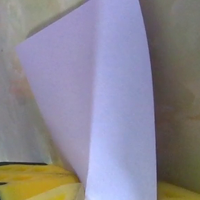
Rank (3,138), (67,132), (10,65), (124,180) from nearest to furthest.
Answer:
(124,180), (67,132), (10,65), (3,138)

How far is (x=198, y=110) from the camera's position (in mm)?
72

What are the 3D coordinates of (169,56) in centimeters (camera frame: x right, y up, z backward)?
(1.9, 1.2, -7.4)

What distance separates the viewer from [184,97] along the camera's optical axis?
0.245 feet

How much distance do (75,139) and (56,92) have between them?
0.083 ft

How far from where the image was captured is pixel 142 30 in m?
0.08

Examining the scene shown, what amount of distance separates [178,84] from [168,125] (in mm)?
15

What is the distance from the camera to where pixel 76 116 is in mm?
124

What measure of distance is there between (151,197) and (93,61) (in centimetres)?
5.0

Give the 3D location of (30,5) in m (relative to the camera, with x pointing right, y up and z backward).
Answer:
(-0.035, 0.048, -0.136)

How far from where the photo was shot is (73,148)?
0.14 m

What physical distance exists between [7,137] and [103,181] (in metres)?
0.17

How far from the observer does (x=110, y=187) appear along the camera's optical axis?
0.11 m

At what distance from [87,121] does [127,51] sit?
4.3 cm

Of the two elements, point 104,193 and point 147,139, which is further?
point 104,193

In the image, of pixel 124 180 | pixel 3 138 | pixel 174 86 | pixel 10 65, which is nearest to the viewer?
pixel 174 86

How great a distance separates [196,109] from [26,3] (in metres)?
0.11

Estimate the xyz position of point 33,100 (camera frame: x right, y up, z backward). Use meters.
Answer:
(-0.042, 0.000, -0.173)

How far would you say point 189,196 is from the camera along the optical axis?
0.08m

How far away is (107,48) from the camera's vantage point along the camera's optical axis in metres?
0.09

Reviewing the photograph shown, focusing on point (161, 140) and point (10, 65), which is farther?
point (10, 65)

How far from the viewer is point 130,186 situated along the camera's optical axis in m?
0.10

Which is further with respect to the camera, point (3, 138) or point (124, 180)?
point (3, 138)
